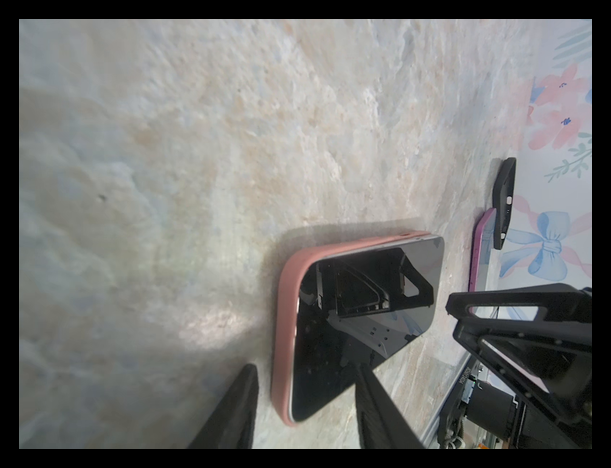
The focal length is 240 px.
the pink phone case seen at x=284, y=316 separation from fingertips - 23 mm
